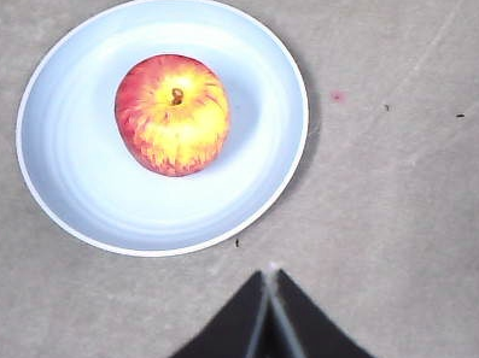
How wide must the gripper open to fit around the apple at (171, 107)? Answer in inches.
It measures about 2.7 inches.
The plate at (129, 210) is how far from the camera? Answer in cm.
Somewhere near 37.4 centimeters.
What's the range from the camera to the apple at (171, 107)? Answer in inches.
12.8 inches from the camera.
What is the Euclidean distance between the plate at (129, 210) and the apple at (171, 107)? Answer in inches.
Close to 3.5 inches.
